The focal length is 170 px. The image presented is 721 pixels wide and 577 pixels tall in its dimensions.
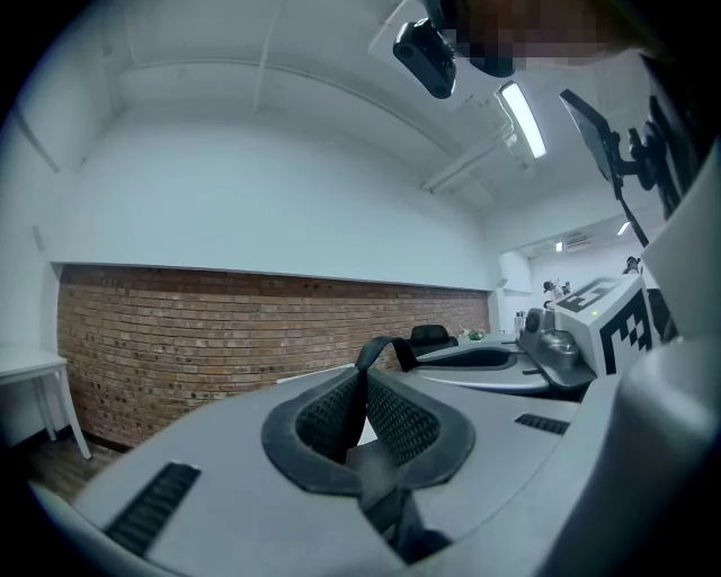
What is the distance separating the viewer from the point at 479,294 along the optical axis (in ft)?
8.538

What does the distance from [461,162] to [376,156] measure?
3.211 feet

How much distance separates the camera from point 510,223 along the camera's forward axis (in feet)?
7.896

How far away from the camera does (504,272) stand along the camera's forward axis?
2587 mm

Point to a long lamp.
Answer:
(521, 118)

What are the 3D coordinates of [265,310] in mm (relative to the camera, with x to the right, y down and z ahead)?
(-643, 180, 1064)

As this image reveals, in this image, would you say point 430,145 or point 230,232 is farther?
point 430,145

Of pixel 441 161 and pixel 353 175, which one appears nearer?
pixel 353 175

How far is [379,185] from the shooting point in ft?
5.337

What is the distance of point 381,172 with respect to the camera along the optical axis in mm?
1683

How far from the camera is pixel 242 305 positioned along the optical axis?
0.996 m

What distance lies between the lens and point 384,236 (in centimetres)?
153.3

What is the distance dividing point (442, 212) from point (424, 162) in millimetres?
733

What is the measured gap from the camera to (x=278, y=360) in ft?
3.435

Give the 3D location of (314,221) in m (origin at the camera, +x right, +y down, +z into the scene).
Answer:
(-0.341, -0.472, 1.219)

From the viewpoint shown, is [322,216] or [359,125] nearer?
[322,216]

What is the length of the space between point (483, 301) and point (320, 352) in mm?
2915

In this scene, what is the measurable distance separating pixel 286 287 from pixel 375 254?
2.522 ft
